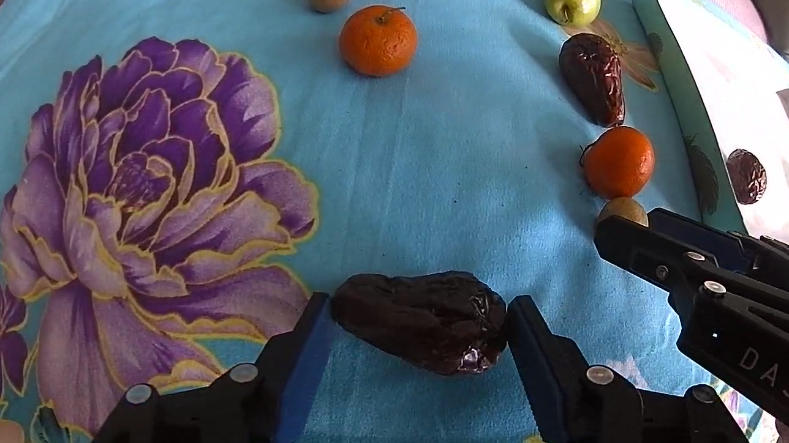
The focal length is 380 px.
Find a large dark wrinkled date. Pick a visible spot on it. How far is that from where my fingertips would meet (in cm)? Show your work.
Where the fingertips would meet: at (416, 300), depth ≈ 13.1 cm
Large dark wrinkled date: at (443, 324), depth ≈ 10.3 cm
Ahead = object depth − fingertip depth = 10.3 − 13.1 = -2.8 cm
Right of the fingertips ≈ 0.7 cm
Down from the fingertips ≈ 0.0 cm
Total distance = √(ahead² + right² + down²) = √((-2.8)² + 0.7² + 0.0²) = 2.9 cm
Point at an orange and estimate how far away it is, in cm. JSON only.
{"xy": [378, 40], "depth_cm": 15.4}
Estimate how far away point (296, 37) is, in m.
0.17
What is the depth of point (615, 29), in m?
0.24
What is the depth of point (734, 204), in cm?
14.9
